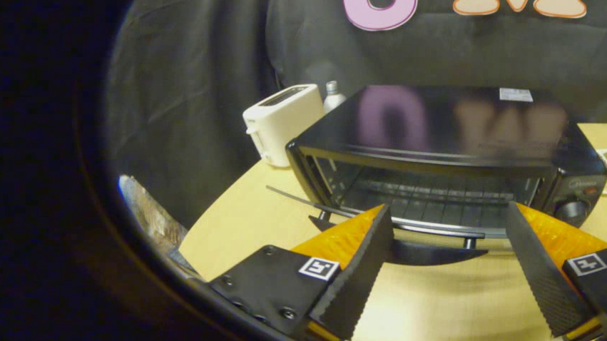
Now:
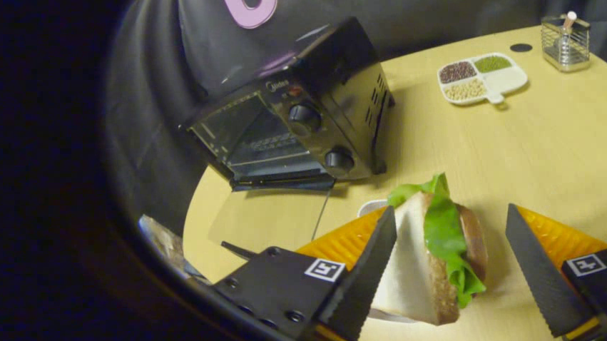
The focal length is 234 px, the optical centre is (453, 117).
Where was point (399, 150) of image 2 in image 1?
hidden
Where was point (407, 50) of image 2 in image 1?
hidden
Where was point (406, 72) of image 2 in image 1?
hidden
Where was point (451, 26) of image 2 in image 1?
[576, 105]
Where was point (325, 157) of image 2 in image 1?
hidden
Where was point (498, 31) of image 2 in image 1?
out of view
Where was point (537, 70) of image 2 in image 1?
out of view
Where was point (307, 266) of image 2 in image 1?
on the gripper
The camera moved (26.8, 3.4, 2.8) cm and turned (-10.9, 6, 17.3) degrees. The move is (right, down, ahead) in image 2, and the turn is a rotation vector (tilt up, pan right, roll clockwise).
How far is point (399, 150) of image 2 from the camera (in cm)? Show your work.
In image 1: hidden, so can't triangulate
Depth by eye ≈ 32.8 cm
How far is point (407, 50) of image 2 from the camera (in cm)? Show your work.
In image 1: hidden, so can't triangulate
Depth by eye ≈ 66.9 cm
